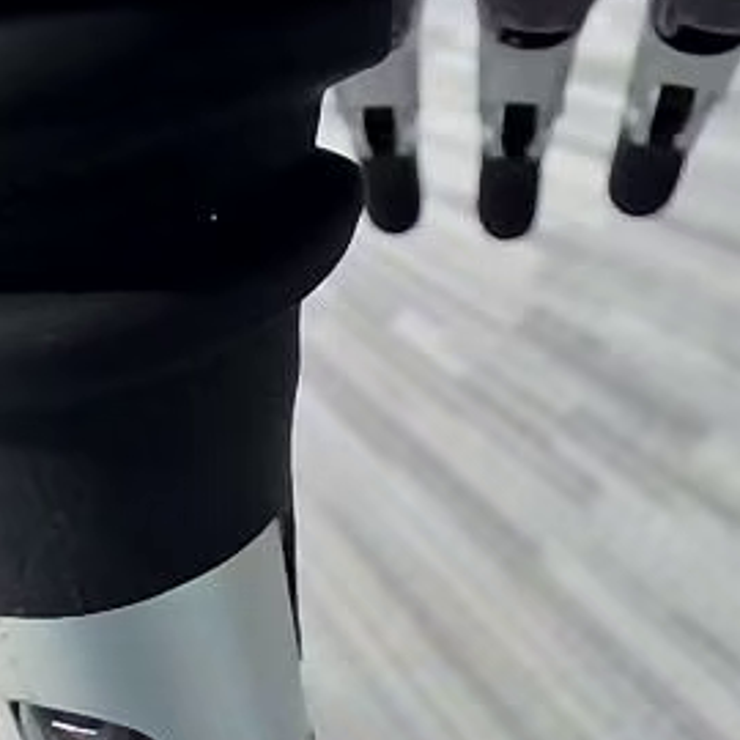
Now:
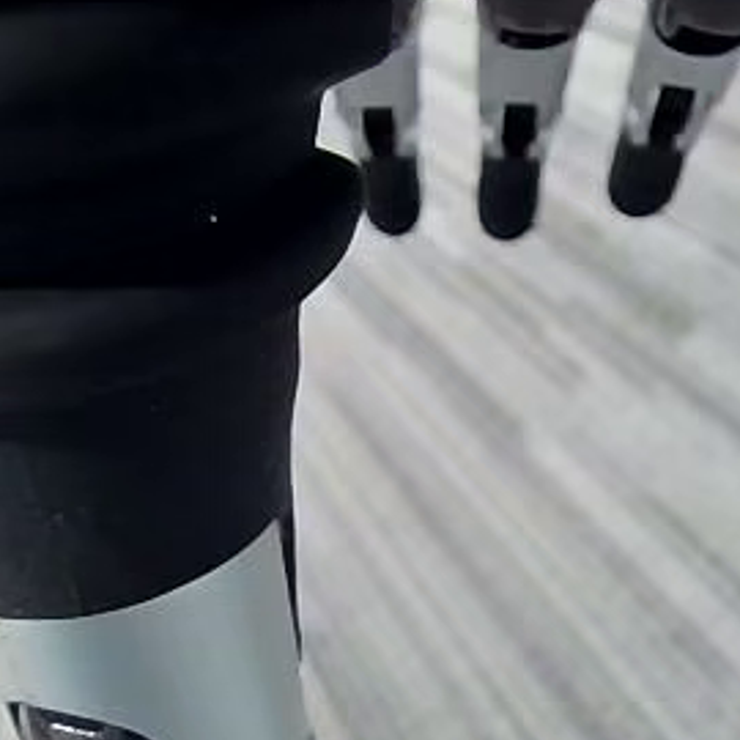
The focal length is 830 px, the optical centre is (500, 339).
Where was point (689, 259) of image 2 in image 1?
[694, 366]
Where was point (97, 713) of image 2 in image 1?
on the gripper
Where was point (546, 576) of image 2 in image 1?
[579, 711]
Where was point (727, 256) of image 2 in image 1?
[734, 361]
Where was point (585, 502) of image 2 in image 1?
[613, 627]
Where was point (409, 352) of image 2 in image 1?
[413, 473]
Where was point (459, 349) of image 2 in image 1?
[465, 468]
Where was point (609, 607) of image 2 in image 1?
out of view
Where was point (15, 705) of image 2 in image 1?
on the gripper
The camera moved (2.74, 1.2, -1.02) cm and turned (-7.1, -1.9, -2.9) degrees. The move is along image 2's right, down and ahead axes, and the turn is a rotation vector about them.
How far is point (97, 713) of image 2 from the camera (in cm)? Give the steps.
In image 1: it moves with the camera, so can't triangulate
Estimated depth ≈ 6.7 cm
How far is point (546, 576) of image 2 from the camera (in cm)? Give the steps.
In image 1: (579, 711)
Lens distortion: small
With the camera's turn undone = (579, 711) rotated by (7.1, 1.9, 2.9) degrees = (587, 598)
Disparity in x = 587 - 546 = 41 px
Pixels from centre = 587 - 500 = 87 px
Depth = (focal length × move right - pixels from centre × move ahead) / disparity = (830 × 2.74 - 87 × (-1.02)) / 41 = (2274.2 - (-88.74)) / 41 = 2362.94 / 41 = 57.6 cm
